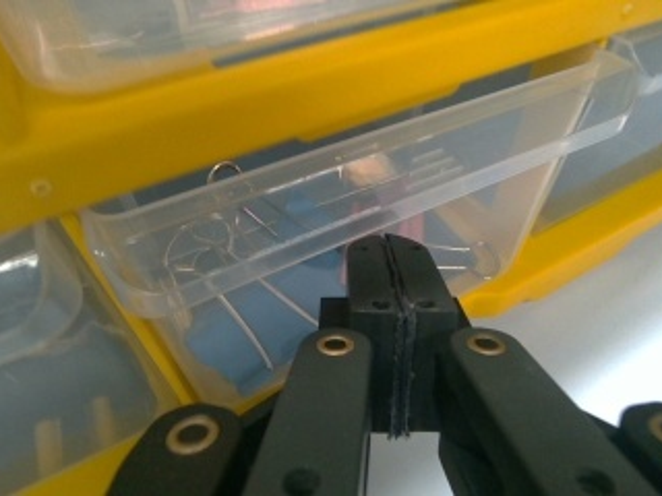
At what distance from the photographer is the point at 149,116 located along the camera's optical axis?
64mm

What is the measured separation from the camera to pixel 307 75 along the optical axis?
2.85 inches

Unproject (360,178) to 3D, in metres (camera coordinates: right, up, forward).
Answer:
(0.006, 0.014, 0.090)

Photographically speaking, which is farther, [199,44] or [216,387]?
[216,387]

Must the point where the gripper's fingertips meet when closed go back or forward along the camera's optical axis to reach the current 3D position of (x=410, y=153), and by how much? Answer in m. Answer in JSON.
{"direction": "back", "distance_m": 0.021}

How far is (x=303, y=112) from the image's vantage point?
0.07 meters

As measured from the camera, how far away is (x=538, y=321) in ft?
0.58

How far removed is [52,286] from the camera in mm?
68

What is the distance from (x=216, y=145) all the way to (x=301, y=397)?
4.0 centimetres

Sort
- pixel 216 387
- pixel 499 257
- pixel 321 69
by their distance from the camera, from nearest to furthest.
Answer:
1. pixel 321 69
2. pixel 216 387
3. pixel 499 257

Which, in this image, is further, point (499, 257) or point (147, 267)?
point (499, 257)

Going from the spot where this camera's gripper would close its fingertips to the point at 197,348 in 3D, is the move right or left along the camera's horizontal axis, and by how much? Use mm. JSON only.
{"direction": "left", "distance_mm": 44}

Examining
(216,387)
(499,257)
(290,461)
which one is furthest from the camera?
(499,257)

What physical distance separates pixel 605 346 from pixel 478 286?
0.06 m

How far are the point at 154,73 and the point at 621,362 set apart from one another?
0.18 m

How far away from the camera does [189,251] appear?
0.260 ft

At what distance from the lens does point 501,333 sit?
0.246 feet

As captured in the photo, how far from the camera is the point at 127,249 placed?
0.07 meters

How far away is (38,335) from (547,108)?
0.11 metres

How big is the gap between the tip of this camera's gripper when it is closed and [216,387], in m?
0.05

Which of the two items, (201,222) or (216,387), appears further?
(216,387)

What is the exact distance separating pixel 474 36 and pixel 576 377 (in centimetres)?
13.2

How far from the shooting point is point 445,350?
0.07 meters

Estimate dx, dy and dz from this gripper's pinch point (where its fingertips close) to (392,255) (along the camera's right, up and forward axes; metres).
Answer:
(0.003, 0.006, -0.009)

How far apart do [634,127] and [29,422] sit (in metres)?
0.21

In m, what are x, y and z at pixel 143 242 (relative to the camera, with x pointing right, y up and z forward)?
(-0.031, 0.001, 0.075)

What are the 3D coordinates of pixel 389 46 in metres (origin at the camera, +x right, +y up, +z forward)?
(0.010, 0.035, 0.077)
